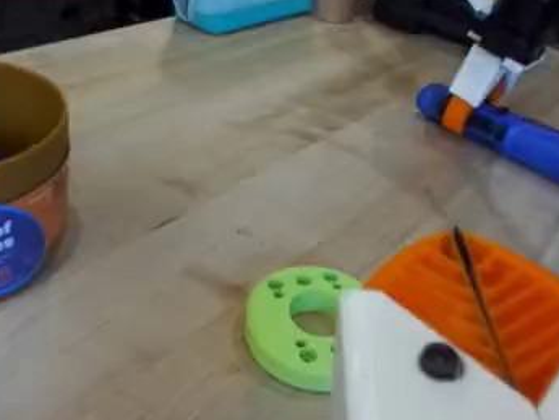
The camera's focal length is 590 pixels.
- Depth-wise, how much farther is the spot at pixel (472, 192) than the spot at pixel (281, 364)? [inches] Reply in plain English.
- The depth gap between the spot at pixel (281, 364) and the farther spot at pixel (472, 192) is 7.6 inches.
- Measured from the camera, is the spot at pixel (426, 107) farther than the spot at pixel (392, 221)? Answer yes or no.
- Yes.
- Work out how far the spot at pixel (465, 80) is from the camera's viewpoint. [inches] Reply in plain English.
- The spot at pixel (465, 80) lies at roughly 22.1 inches from the camera.
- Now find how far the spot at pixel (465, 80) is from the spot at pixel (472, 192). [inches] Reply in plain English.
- The spot at pixel (472, 192) and the spot at pixel (465, 80) sit about 4.6 inches from each other.
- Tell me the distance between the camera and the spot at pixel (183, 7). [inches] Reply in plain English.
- The depth of the spot at pixel (183, 7) is 29.3 inches.
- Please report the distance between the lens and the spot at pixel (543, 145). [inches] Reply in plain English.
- The spot at pixel (543, 145) lies at roughly 21.7 inches from the camera.
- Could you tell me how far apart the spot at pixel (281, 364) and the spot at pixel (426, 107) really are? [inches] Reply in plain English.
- Going straight from the spot at pixel (281, 364) to the spot at pixel (426, 107) covers 14.8 inches.
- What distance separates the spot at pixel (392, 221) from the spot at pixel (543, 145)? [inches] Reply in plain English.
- The distance separating the spot at pixel (392, 221) and the spot at pixel (543, 145) is roughly 7.5 inches.
